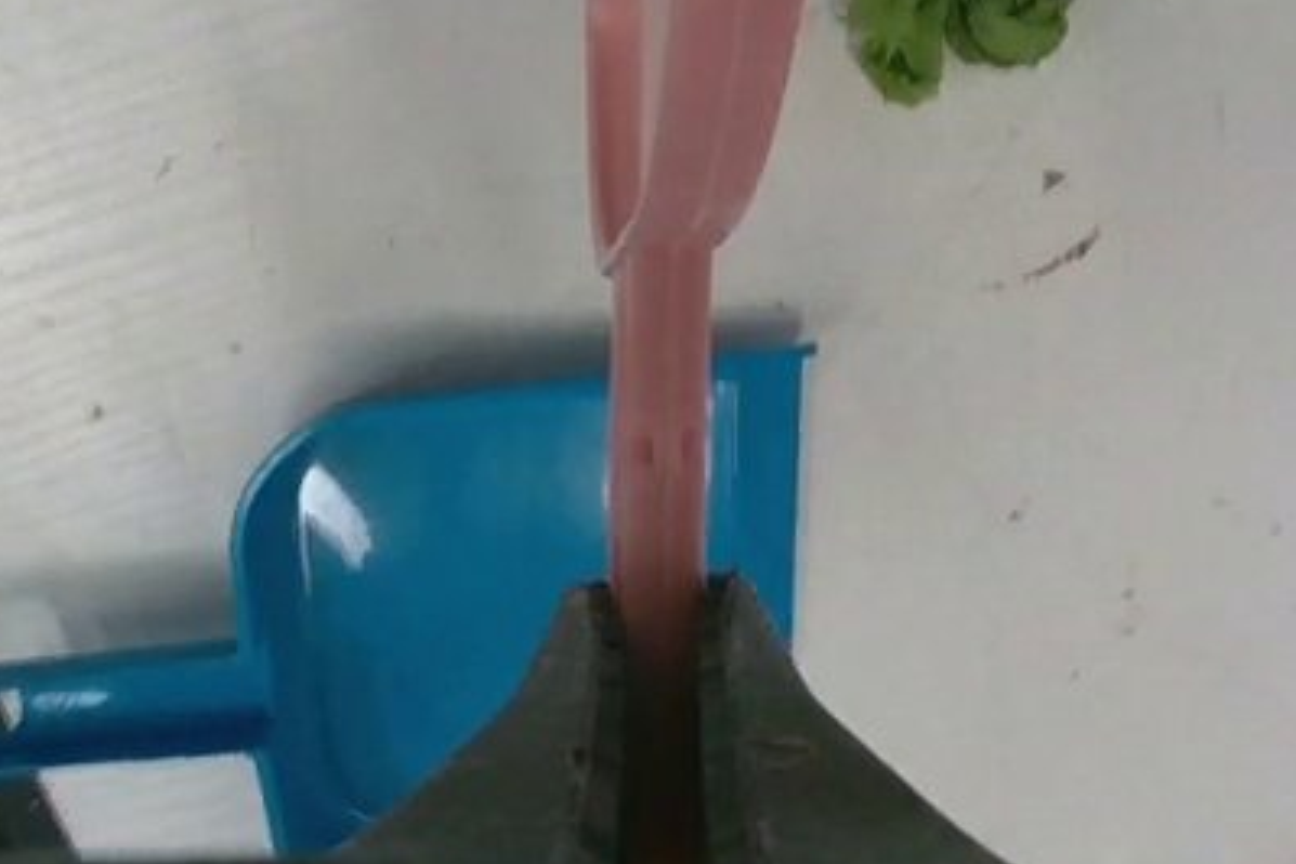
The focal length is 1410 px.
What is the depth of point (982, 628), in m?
0.31
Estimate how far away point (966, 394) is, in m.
0.29
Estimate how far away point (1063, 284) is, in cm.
28.6
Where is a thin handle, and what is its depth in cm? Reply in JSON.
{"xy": [128, 706], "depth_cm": 26.5}
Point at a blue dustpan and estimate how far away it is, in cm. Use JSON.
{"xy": [417, 537], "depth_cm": 28.2}
